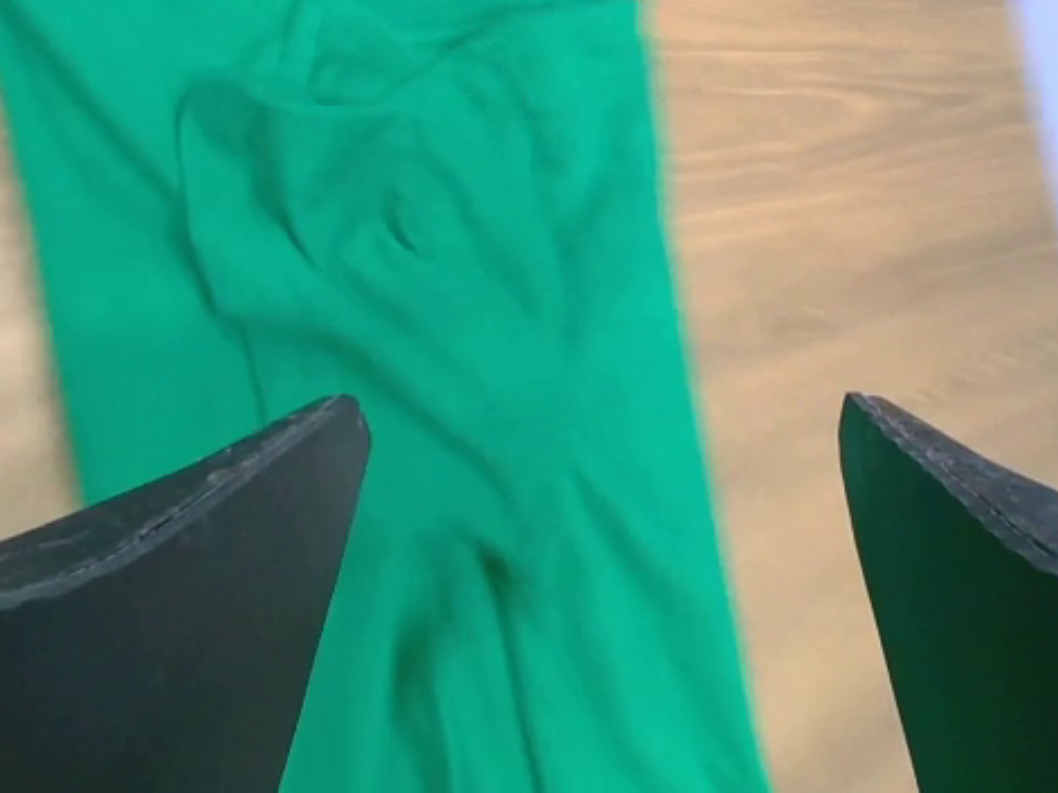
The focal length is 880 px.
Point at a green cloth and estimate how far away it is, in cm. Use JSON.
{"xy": [311, 185], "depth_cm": 30.8}
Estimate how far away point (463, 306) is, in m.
0.34
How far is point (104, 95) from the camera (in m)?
0.27
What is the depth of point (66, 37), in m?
0.27
